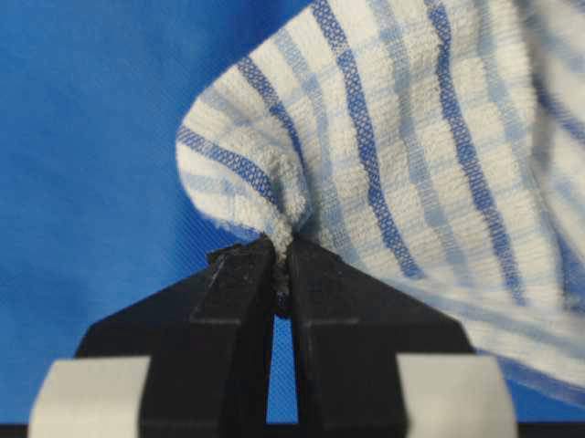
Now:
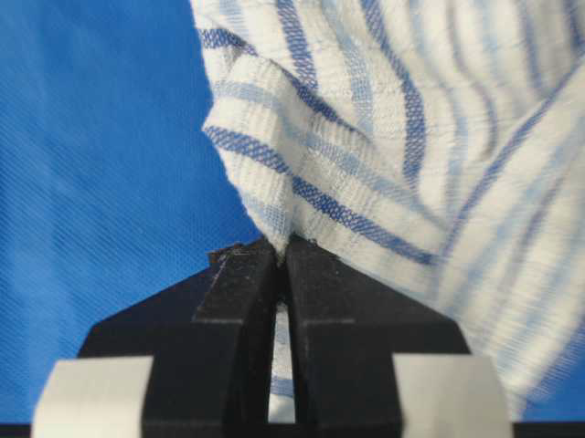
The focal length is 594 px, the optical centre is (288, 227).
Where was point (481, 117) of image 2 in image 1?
out of view
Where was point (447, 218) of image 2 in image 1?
out of view
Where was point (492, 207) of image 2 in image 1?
out of view
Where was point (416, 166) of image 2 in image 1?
out of view
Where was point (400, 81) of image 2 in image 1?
out of view
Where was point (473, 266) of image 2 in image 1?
out of view
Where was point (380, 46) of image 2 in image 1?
out of view
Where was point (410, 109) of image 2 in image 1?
out of view
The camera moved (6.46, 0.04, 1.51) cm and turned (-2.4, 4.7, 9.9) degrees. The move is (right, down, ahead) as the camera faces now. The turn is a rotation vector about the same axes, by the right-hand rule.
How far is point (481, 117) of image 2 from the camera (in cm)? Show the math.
In image 1: out of view, so can't triangulate
Depth ~ 17.8 cm
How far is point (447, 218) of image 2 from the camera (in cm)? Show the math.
In image 1: out of view, so can't triangulate
Depth ~ 18.3 cm
